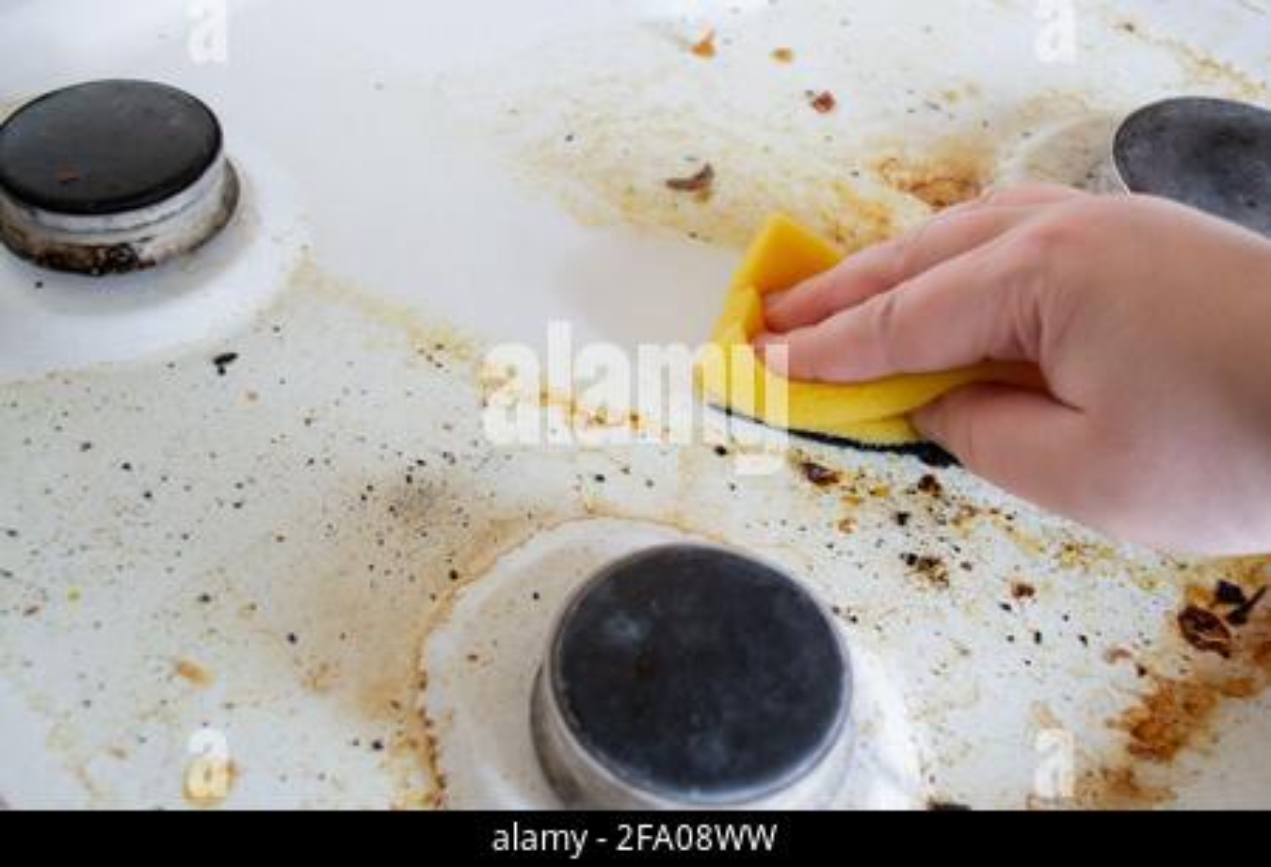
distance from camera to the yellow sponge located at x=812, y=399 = 52.1 cm
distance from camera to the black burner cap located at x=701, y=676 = 43.9 cm
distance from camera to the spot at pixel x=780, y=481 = 52.5 cm
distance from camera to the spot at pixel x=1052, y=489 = 49.5 cm
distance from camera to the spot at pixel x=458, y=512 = 50.9 cm
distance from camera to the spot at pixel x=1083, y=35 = 67.4 cm
